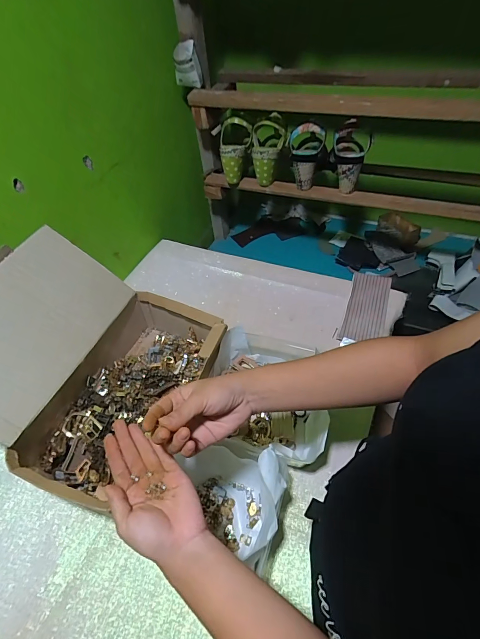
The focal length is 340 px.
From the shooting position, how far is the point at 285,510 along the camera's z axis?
491mm

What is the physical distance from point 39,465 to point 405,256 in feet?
3.279

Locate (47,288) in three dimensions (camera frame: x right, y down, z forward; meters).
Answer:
(-0.320, -0.052, 0.564)

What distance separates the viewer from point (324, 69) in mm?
770

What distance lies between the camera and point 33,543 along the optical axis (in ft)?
1.602

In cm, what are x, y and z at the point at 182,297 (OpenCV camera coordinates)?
(-13.3, -5.1, 78.6)

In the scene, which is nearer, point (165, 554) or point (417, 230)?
point (165, 554)

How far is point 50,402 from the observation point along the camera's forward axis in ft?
1.711

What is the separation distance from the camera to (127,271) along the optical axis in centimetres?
81.3

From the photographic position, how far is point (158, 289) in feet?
2.605

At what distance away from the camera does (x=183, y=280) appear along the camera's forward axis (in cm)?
80.3

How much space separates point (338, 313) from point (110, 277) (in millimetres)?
456

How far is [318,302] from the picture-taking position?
74.0cm

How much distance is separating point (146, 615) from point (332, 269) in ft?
2.902

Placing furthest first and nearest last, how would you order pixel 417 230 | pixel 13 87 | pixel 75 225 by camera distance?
1. pixel 417 230
2. pixel 75 225
3. pixel 13 87

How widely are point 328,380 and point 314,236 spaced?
2.724 feet

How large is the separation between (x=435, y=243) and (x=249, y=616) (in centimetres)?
110.2

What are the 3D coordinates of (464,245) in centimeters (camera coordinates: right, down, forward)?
(68.8, -22.8, 104.4)

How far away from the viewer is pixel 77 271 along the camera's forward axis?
59.7 centimetres

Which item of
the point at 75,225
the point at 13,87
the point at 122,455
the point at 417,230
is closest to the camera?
the point at 122,455

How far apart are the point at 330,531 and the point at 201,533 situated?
0.462ft

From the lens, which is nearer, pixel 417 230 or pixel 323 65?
pixel 323 65

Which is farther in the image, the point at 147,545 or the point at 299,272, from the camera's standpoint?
the point at 299,272
